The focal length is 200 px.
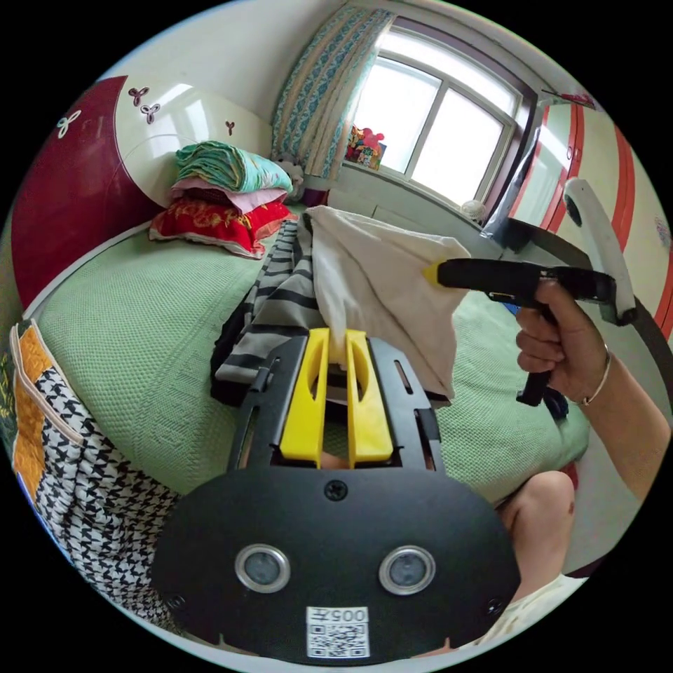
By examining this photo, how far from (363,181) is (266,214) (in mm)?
973

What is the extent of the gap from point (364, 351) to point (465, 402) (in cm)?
32.6

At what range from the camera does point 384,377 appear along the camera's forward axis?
9.0 centimetres

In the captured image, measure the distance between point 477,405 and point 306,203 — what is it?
1.513 metres

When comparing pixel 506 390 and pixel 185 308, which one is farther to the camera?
pixel 506 390

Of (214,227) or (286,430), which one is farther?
(214,227)

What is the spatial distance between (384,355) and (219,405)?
189 millimetres

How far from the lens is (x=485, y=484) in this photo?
21.5 centimetres

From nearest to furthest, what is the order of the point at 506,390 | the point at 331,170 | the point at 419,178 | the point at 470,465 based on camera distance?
the point at 470,465 < the point at 506,390 < the point at 331,170 < the point at 419,178

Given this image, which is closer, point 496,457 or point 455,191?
point 496,457

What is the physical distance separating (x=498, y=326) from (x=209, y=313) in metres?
0.974

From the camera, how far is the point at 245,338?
14.7 cm

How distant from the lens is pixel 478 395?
0.345 meters

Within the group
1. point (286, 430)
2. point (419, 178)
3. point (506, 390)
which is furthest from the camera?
point (419, 178)

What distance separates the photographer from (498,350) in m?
0.511

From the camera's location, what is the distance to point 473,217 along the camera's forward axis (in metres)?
1.206

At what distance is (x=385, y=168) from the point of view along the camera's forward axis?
116.2 centimetres

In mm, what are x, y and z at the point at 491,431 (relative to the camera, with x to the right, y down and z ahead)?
(285, 166, 284)

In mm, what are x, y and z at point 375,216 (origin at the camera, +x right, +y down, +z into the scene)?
(255, -930, 1260)

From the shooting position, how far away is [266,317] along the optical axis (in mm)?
157

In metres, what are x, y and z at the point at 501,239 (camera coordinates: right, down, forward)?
(1.212, -0.781, 1.062)

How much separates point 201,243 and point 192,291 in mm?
256

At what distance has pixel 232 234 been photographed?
42.7 cm
